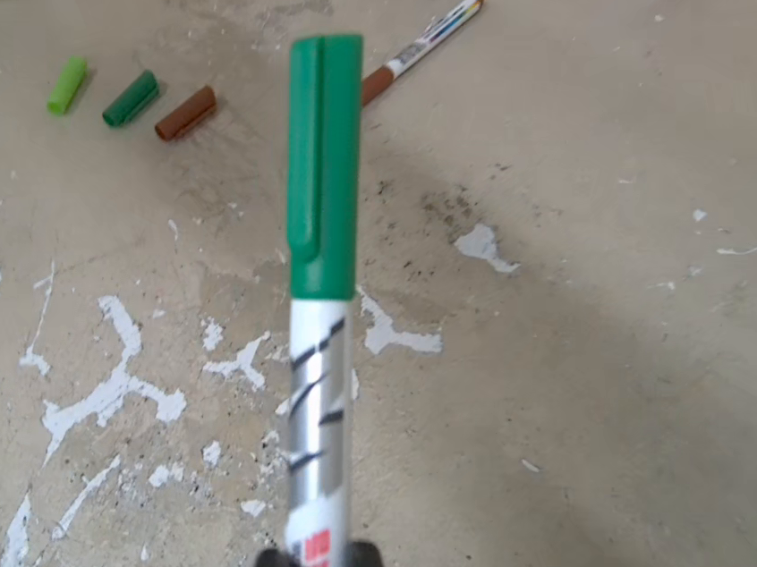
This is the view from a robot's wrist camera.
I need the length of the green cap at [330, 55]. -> around 1.5 inches
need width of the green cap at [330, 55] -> around 0.4 inches
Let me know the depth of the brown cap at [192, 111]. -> around 13.9 inches
